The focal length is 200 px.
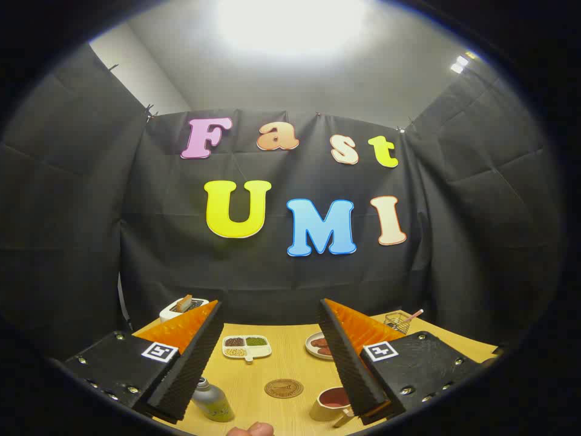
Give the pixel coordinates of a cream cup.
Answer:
(330, 403)

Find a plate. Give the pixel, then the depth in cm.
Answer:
[319,345], 49.6 cm

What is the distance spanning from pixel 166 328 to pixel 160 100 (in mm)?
2209

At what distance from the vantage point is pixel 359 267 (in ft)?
2.90

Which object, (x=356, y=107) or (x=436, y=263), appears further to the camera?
(x=356, y=107)

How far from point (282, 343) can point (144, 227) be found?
80.9 cm

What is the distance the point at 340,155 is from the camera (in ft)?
3.31

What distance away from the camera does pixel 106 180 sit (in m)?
0.59

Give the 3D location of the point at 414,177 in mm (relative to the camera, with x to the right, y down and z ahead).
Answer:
(772, -289, 1031)

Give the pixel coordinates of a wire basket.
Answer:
[399,321]

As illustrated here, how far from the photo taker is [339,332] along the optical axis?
0.10 metres

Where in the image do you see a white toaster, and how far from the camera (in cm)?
[167,312], 41.4 cm

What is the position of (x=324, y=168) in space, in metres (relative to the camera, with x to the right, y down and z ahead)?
(0.177, -0.288, 0.974)

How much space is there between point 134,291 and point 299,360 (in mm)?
800

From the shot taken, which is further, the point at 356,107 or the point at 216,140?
the point at 356,107

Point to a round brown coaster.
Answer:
(284, 389)

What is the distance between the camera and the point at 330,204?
93.6 centimetres

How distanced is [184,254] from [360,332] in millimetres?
833

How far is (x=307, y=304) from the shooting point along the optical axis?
79.8 cm

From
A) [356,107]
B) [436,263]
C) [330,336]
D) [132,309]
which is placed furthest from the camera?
[356,107]

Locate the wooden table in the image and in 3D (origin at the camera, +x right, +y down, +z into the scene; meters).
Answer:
(291,363), at (0.015, 0.463, 0.410)

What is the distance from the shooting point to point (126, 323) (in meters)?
0.57

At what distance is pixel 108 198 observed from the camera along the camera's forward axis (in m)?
0.61
